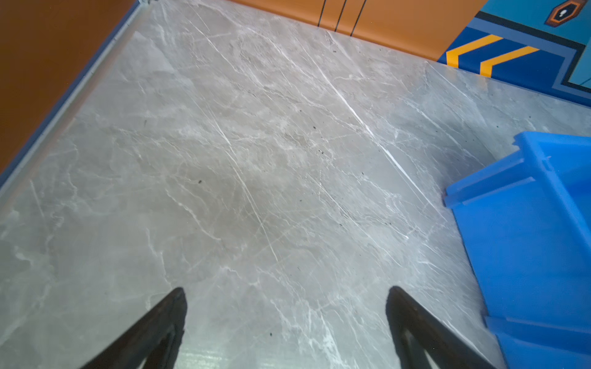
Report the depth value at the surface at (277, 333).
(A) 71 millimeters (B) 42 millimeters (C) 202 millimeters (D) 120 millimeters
(C)
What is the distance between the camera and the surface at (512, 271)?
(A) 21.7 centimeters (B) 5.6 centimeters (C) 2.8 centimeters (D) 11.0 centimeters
(A)
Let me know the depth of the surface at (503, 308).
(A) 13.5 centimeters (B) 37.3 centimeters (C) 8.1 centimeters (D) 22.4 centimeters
(D)
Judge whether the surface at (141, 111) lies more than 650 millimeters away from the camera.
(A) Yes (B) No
(B)
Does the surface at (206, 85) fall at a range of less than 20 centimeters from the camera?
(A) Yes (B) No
(B)
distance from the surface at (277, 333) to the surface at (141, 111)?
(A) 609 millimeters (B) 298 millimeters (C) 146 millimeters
(B)
